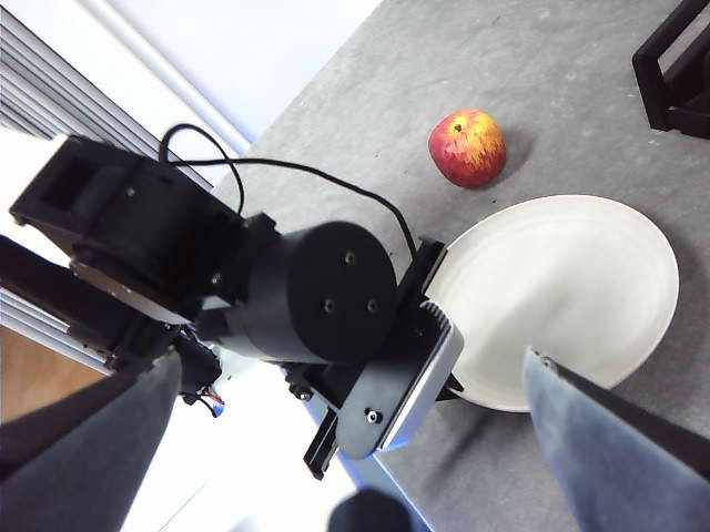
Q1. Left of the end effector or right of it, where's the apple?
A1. right

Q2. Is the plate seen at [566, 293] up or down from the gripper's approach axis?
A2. down

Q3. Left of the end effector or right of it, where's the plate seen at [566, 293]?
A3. right

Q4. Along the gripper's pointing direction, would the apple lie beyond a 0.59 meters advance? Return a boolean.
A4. false

